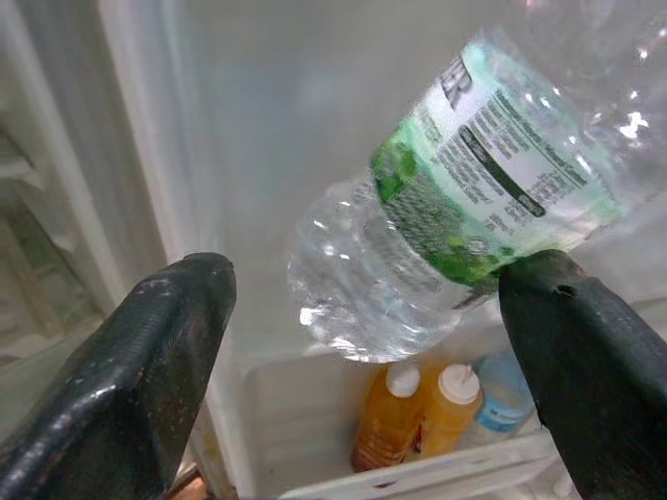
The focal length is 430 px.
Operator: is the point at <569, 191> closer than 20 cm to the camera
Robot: Yes.
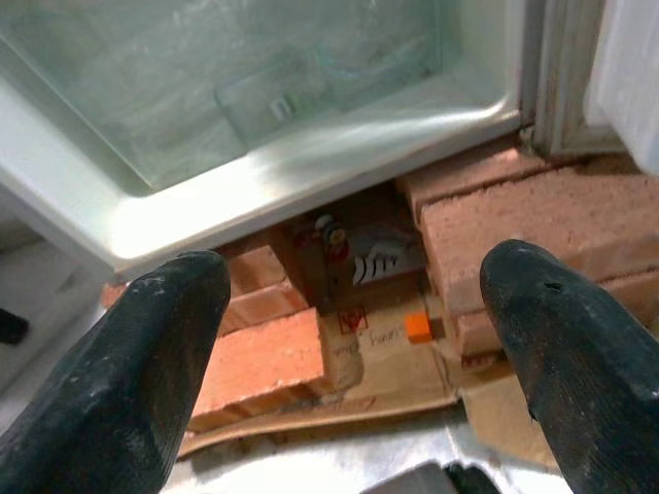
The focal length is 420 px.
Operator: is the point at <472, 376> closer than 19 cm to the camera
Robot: No.
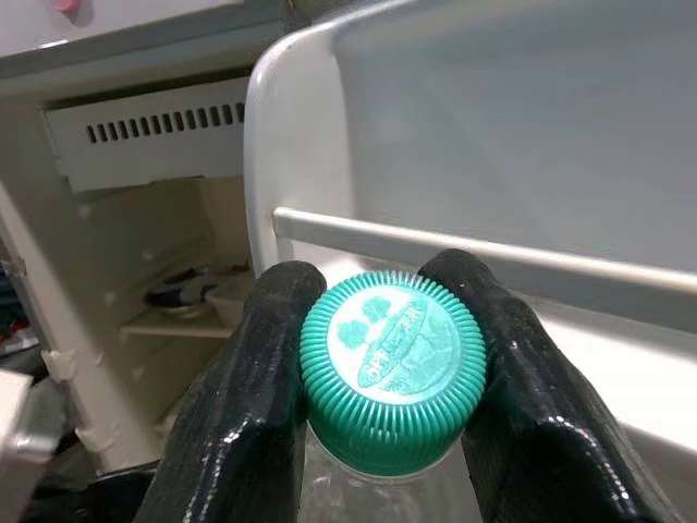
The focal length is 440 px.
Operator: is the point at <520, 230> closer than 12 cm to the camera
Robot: No.
